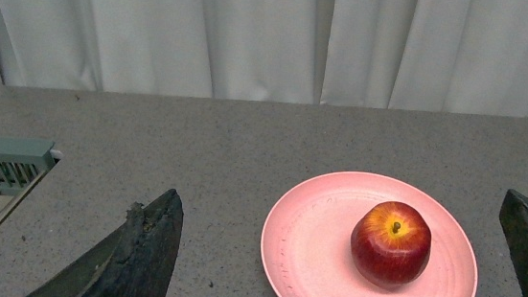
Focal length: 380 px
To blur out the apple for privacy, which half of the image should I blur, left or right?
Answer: right
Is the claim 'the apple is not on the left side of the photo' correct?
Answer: yes
